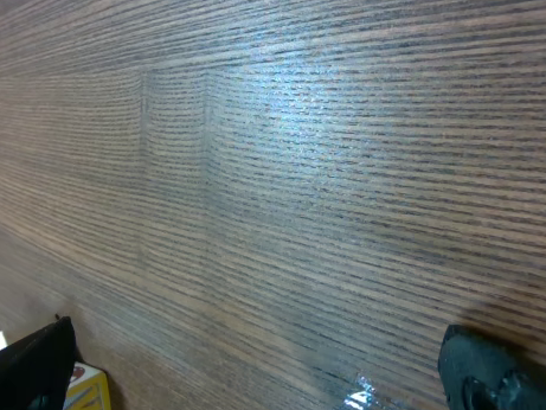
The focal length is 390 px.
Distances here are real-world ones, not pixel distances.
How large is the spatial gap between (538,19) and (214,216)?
104 mm

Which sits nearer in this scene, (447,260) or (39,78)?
(447,260)

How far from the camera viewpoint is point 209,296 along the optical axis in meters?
0.144

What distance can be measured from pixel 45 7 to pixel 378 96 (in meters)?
0.175

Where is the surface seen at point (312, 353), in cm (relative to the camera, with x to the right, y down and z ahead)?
(1.2, 4.7, 12.2)

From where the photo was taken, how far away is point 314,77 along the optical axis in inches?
4.28

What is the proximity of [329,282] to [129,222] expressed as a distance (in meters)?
0.095

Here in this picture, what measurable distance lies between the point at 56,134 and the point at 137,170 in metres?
0.067

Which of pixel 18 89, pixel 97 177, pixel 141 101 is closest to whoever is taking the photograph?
pixel 141 101

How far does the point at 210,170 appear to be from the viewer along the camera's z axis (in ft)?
0.444

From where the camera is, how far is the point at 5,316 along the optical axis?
0.259m

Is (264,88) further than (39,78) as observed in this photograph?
No

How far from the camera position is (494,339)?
0.304 ft

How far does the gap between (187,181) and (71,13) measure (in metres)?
0.103

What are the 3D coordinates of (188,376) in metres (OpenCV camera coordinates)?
(-0.035, 0.070, 0.157)

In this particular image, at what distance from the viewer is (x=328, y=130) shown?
4.27 inches

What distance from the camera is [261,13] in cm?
11.5

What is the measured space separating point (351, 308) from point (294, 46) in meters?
0.078

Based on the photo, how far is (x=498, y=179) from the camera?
0.288 feet

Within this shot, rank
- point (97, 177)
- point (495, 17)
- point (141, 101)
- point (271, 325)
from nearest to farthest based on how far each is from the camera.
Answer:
point (495, 17)
point (271, 325)
point (141, 101)
point (97, 177)

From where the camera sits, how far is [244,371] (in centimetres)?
13.9

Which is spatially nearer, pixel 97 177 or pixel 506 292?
pixel 506 292

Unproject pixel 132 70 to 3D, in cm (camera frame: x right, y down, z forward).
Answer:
(-5.7, -5.4, 15.2)
